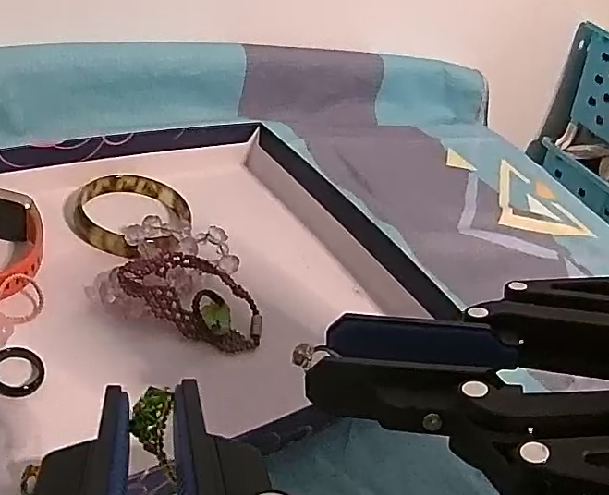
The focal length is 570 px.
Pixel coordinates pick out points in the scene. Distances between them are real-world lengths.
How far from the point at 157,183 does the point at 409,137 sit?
0.870ft

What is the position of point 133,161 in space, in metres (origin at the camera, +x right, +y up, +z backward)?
(-0.095, 0.049, -0.307)

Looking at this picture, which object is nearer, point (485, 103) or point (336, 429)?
point (336, 429)

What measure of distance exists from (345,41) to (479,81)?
0.757ft

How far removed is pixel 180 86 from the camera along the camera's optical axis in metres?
0.406

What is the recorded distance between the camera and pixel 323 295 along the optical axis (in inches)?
11.51

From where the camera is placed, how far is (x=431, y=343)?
0.172 metres

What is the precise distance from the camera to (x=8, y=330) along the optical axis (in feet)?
0.657

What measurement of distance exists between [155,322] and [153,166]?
0.377ft

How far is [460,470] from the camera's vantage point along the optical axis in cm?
23.4

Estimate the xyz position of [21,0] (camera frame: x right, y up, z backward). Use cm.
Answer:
(-17.3, 16.3, -30.8)

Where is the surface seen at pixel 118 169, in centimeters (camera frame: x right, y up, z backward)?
(-10.2, 4.4, -30.2)

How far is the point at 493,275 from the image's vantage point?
36.7cm

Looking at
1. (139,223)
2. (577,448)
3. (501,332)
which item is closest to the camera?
(577,448)

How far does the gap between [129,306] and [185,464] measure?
15.1cm

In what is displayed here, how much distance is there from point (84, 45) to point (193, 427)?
331mm

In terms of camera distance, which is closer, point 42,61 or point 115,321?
point 115,321

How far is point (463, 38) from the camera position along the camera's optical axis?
0.632 metres

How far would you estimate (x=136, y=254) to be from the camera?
26.1 centimetres

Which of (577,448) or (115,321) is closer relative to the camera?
(577,448)

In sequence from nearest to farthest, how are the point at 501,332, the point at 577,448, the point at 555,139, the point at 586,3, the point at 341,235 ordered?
1. the point at 577,448
2. the point at 501,332
3. the point at 341,235
4. the point at 586,3
5. the point at 555,139

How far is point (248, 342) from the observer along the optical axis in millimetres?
246

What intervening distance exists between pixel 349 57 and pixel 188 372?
382 mm
